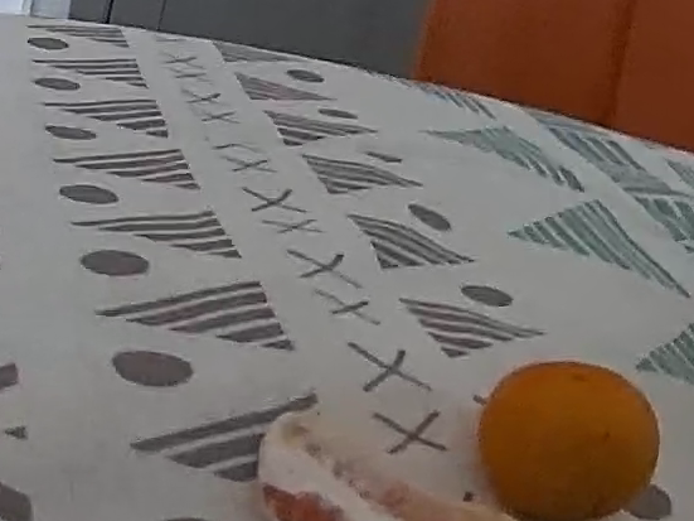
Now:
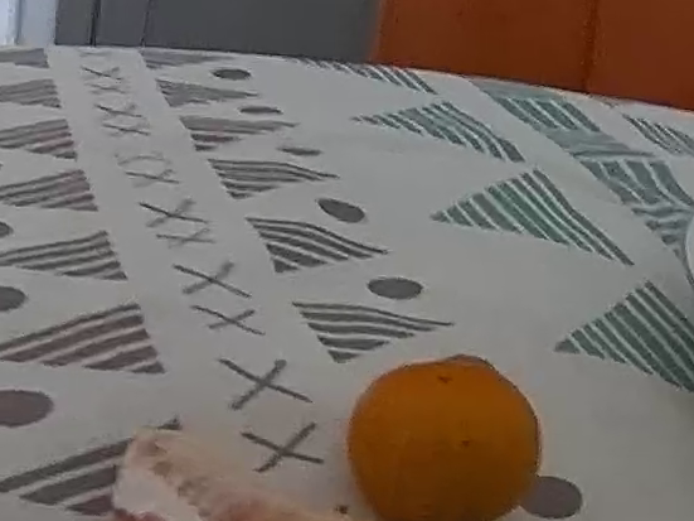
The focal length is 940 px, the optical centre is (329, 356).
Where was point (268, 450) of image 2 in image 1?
[398, 434]
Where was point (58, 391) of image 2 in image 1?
[194, 358]
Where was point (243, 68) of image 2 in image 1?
[315, 72]
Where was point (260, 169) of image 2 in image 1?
[348, 169]
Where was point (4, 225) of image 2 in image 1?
[109, 192]
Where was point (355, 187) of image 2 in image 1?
[438, 197]
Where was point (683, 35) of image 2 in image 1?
out of view
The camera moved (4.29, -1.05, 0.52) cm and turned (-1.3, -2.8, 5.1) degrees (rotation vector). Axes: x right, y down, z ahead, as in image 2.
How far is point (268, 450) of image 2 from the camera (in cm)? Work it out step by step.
Same point in image 1: (398, 434)
Lens distortion: small
Without the rotation = (398, 434) rotated by (1.3, 2.8, -5.1) degrees = (450, 404)
Parallax in x = 450 − 268 = 182 px
Pixels from centre = 450 − 329 = 121 px
Depth = (focal length × move right − pixels from centre × move ahead) ÷ parallax = (940 × 4.29 − 121 × 0.52) ÷ 182 = (4032.6 − 62.92) ÷ 182 = 3969.68 ÷ 182 = 21.8 cm
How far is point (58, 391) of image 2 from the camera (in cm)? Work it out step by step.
Same point in image 1: (194, 358)
Lens distortion: too large to triangulate
Estimated depth ≈ 21.6 cm
